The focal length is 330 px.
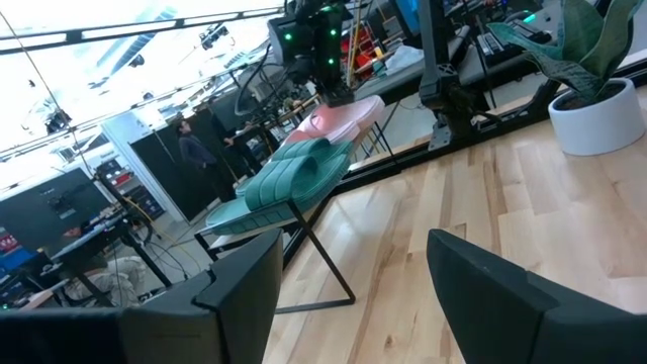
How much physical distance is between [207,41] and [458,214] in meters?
5.02

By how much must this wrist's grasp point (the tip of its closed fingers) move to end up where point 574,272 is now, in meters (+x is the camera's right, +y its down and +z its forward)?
(0.241, 0.069, 0.218)

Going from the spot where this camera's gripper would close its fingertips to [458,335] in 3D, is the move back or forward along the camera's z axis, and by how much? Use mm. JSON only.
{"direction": "back", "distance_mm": 23}

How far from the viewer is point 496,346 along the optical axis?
7.0cm

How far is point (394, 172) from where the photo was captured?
0.80m

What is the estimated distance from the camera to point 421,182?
2.238ft

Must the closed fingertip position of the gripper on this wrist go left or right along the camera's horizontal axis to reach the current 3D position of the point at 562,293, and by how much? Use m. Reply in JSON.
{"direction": "right", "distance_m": 0.036}

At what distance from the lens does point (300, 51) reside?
22.46 inches

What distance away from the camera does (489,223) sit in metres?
0.46

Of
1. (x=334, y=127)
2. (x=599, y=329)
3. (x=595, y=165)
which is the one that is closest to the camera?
(x=599, y=329)

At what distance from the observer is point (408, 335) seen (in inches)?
14.45

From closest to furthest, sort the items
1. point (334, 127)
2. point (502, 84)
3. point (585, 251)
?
point (585, 251), point (334, 127), point (502, 84)

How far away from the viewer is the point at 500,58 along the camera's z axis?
897mm

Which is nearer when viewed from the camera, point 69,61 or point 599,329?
point 599,329

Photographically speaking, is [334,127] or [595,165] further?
[334,127]

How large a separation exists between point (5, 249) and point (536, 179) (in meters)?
3.32

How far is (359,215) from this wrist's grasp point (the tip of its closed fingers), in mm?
597

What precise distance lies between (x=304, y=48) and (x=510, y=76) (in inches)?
24.51

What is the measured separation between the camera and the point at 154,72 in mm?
4518

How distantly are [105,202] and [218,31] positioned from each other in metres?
2.95

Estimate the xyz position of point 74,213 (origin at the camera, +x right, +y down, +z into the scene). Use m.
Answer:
(-2.132, 0.240, 2.738)

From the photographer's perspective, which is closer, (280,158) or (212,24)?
(280,158)

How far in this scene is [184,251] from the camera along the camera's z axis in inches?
149.32

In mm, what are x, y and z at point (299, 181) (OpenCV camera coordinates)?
(-37, -5, 457)

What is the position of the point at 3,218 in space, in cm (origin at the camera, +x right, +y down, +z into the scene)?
(-236.6, 24.5, 237.7)

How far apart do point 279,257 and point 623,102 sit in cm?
54.4

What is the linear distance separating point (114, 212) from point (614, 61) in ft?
11.27
